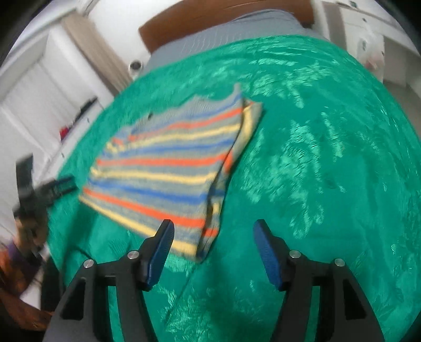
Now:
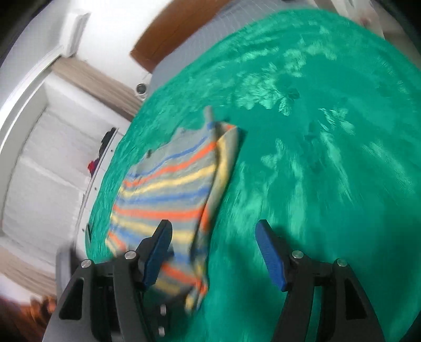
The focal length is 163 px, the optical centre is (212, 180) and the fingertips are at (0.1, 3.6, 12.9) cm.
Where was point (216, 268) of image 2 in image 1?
[234, 209]
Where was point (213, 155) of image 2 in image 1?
[238, 118]
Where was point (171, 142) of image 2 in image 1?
[184, 107]
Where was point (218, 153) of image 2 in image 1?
[243, 118]
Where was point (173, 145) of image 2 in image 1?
[186, 109]
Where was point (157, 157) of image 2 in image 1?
[163, 118]
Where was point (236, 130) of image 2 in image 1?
[261, 105]
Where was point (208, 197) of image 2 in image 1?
[231, 148]
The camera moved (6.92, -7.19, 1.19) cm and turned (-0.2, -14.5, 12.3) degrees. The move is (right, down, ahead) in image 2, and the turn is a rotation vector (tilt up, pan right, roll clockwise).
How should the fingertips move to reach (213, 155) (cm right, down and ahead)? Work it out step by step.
Match in image 1: (238, 118)
Lens distortion: small
With the camera's turn undone = (238, 118) rotated by (0.2, 14.5, -12.3) degrees = (267, 104)
Shift in x = 267 − 213 = 54 px
Pixels from centre = 267 − 212 = 55 px
Depth = (focal length × move right − pixels from centre × move ahead) ÷ shift = (163 × 6.92 − 55 × 1.19) ÷ 54 = (1127.96 − 65.45) ÷ 54 = 1062.51 ÷ 54 = 19.7 cm
Right of the camera = (x − centre x) × depth ÷ focal length = (213 − 212) × 19.7 ÷ 163 = 0.1 cm
Down from the camera = (y − centre y) × depth ÷ focal length = (155 − 180) × 19.7 ÷ 163 = -3.0 cm
From the fingertips = (right, down, depth) − fingertips = (0.1, -3.0, 19.7) − (0.1, 3.6, 12.9) = (0.0, -6.6, 6.8) cm
Between the fingers? no
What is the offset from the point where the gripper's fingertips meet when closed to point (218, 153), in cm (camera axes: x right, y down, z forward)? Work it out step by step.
Match in image 1: (243, 118)
Lens distortion: small
With the camera's turn undone = (243, 118) rotated by (0.2, 14.5, -12.3) degrees = (273, 103)
Shift in x = 273 − 218 = 55 px
Pixels from centre = 273 − 212 = 61 px
Depth = (focal length × move right − pixels from centre × move ahead) ÷ shift = (163 × 6.92 − 61 × 1.19) ÷ 55 = (1127.96 − 72.59) ÷ 55 = 1055.37 ÷ 55 = 19.2 cm
Right of the camera = (x − centre x) × depth ÷ focal length = (218 − 212) × 19.2 ÷ 163 = 0.7 cm
Down from the camera = (y − centre y) × depth ÷ focal length = (153 − 180) × 19.2 ÷ 163 = -3.2 cm
From the fingertips = (right, down, depth) − fingertips = (0.7, -3.2, 19.2) − (0.1, 3.6, 12.9) = (0.6, -6.8, 6.3) cm
Between the fingers? no
